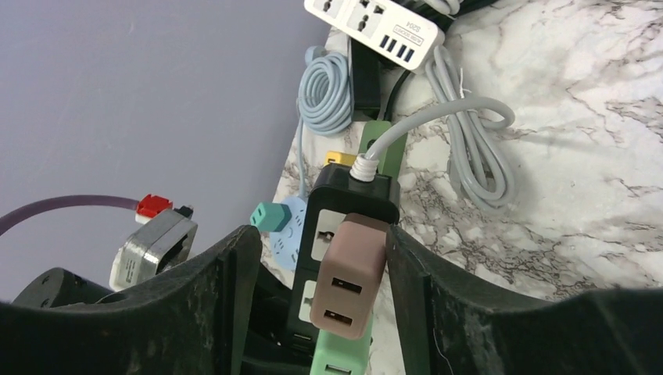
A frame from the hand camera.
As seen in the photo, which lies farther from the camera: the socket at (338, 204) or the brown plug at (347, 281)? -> socket
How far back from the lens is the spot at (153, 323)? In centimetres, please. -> 6.2
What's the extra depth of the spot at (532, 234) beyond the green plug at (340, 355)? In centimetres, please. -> 12.6
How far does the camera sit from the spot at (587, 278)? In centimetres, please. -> 25.5
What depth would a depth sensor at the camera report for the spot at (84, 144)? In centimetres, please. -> 44.9
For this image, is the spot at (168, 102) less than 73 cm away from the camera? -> Yes
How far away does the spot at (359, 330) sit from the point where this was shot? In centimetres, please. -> 14.7
